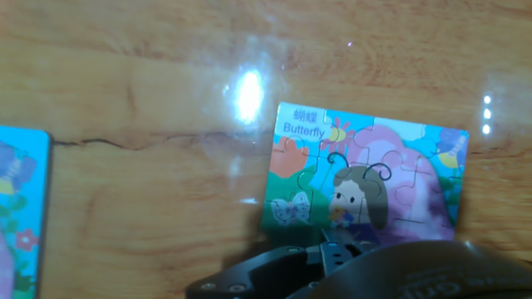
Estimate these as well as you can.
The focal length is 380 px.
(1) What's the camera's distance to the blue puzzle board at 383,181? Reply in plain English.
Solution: Approximately 228 mm.
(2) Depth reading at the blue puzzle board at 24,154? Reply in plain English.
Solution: 221 mm or so.
